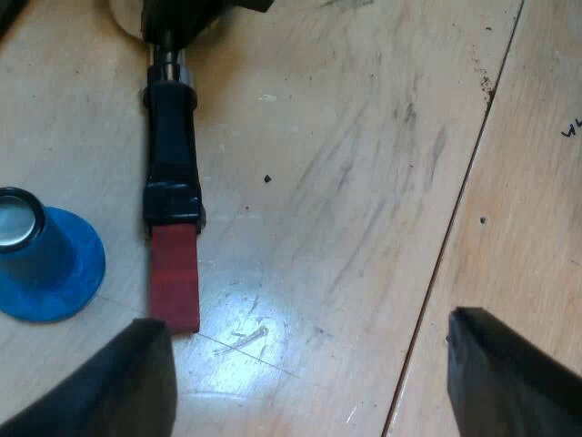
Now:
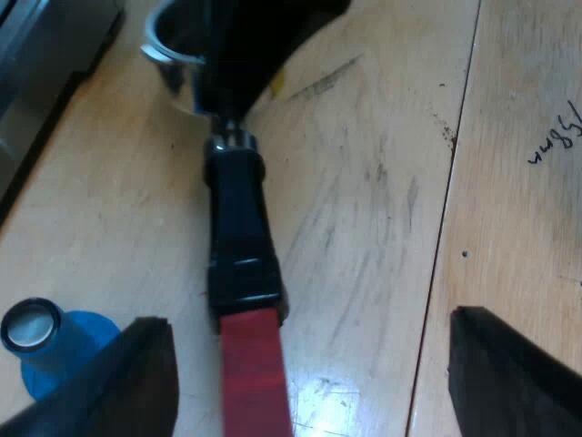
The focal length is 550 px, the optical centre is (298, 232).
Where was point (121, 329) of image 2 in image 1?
[98, 236]
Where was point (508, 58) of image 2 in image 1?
[560, 15]
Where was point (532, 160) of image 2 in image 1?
[565, 133]
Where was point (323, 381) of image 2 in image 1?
[316, 331]
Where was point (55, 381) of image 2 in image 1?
[18, 285]
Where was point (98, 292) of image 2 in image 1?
[75, 189]
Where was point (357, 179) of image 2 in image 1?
[384, 116]
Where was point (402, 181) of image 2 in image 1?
[431, 128]
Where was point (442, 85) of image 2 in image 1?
[488, 28]
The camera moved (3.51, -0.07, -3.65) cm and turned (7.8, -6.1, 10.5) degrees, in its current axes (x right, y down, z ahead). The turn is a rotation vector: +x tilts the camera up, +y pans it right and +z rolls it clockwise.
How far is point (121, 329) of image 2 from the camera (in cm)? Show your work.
Same point in image 1: (98, 236)
Lens distortion: small
Corrected for the turn = (98, 236) rotated by (-7.8, 6.1, -10.5) degrees = (170, 340)
Disparity in x = 170 − 121 = 49 px
Pixels from centre = 170 − 298 = -128 px
Depth = (focal length × move right − pixels from centre × move ahead) ÷ disparity = (550 × 3.51 − (-128) × (-3.65)) ÷ 49 = (1930.5 − 467.2) ÷ 49 = 1463.3 ÷ 49 = 29.9 cm
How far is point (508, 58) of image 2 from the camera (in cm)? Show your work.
Same point in image 1: (560, 15)
Lens distortion: small
Corrected for the turn = (560, 15) rotated by (-7.8, 6.1, -10.5) degrees = (582, 40)
Disparity in x = 582 − 508 = 74 px
Pixels from centre = 582 − 298 = 284 px
Depth = (focal length × move right − pixels from centre × move ahead) ÷ disparity = (550 × 3.51 − 284 × (-3.65)) ÷ 74 = (1930.5 − (-1036.6)) ÷ 74 = 2967.1 ÷ 74 = 40.1 cm
